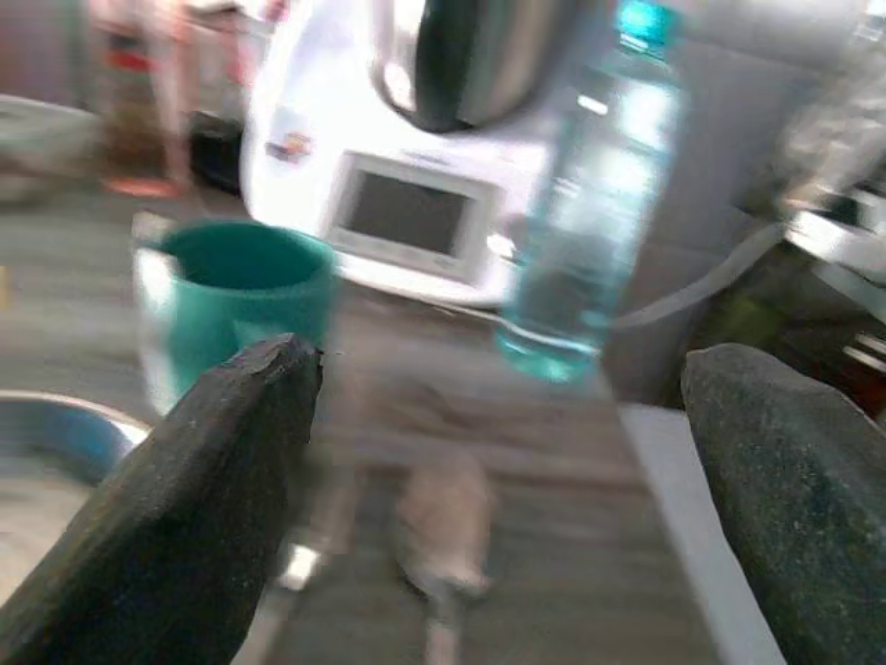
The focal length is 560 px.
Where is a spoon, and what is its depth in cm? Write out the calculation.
Position in the image: (445, 509)
Edges: (397, 554), (485, 558)
Apparent span = sqrt((485 - 397)^2 + (558 - 554)^2) = 88 px
Actual span ≈ 3.6 cm
Distance from the camera = focal length * actual span / apparent span = 560 * 3.6 / 88 = 22.9 cm
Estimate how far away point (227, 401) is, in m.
0.072
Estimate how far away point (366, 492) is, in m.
0.254
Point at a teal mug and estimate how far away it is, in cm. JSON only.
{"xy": [213, 308], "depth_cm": 20.6}
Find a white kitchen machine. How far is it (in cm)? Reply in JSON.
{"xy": [404, 121], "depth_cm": 45.6}
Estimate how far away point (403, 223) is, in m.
0.429
